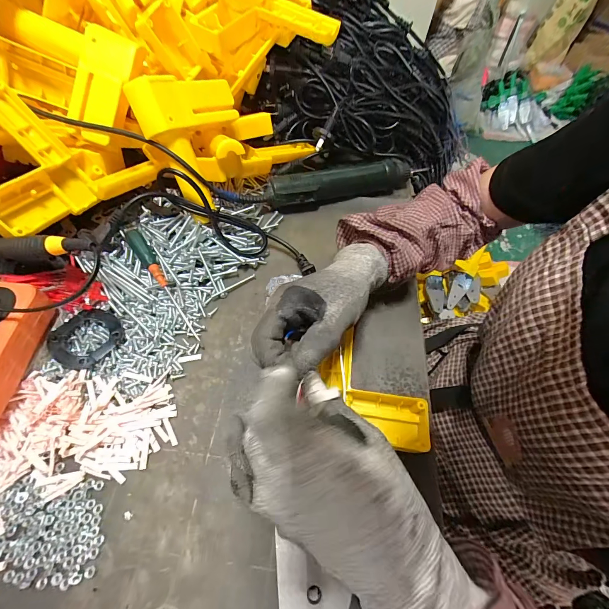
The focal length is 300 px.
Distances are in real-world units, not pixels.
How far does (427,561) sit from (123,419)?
0.807ft

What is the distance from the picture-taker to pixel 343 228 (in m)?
0.34

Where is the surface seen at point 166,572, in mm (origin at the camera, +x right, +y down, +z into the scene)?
(-100, 194, 218)

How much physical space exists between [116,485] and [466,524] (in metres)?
0.39

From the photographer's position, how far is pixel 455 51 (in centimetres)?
94.5

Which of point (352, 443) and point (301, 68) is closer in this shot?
point (352, 443)

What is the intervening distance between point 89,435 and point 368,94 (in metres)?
0.54

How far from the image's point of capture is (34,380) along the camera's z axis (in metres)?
0.26

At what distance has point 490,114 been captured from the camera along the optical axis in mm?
1943

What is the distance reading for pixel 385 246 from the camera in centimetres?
29.1

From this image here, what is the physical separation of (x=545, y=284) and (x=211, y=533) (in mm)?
336

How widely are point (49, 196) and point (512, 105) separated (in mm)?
2570

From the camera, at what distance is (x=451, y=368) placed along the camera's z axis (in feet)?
1.45

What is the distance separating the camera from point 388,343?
32.3 cm

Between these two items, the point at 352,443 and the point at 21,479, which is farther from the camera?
the point at 21,479

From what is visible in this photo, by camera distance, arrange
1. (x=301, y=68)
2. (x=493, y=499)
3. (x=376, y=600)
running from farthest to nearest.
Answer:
(x=301, y=68) > (x=493, y=499) > (x=376, y=600)

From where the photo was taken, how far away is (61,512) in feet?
0.76

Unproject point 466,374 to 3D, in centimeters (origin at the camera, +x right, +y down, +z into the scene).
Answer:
(21.9, 9.4, 40.7)

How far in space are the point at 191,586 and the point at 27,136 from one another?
16.65 inches

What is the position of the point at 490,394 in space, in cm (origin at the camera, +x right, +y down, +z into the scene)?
(18.6, 9.0, 30.1)

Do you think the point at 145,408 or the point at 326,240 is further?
the point at 326,240

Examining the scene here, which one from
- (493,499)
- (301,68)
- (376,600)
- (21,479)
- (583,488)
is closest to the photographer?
(376,600)

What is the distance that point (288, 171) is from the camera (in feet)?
1.39
